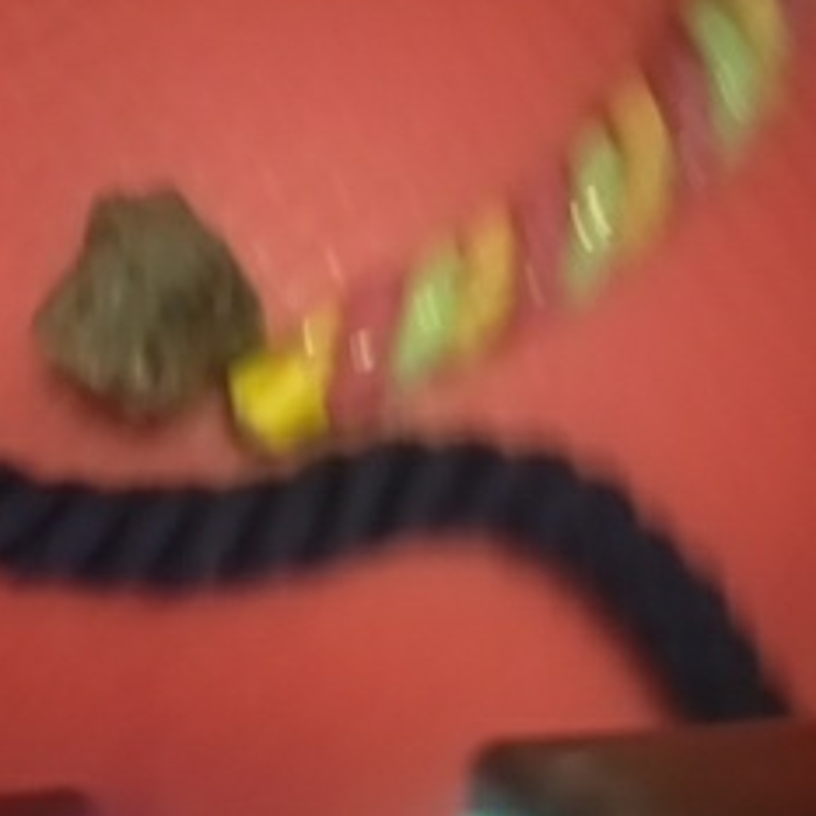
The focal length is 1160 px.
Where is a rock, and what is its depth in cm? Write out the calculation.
Location: (155, 309)
Endpoints: (73, 380), (217, 236)
Apparent size = sqrt((217 - 73)^2 + (380 - 236)^2) = 204 px
Real size ≈ 3.0 cm
Distance = focal length * real size / apparent size = 1160 * 3.0 / 204 = 17.1 cm
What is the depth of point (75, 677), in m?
0.183
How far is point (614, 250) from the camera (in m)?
0.191
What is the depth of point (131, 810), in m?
0.184
